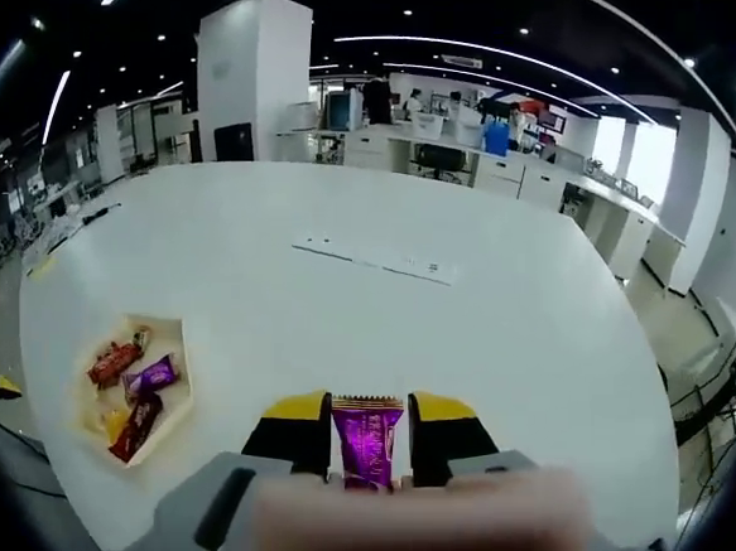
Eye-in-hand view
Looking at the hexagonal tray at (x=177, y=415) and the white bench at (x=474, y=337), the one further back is the white bench.
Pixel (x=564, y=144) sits 4.813m from the camera.
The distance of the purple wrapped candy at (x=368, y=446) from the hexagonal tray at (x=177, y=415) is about 0.208m.
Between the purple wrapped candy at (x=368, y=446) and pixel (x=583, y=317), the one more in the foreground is the purple wrapped candy at (x=368, y=446).
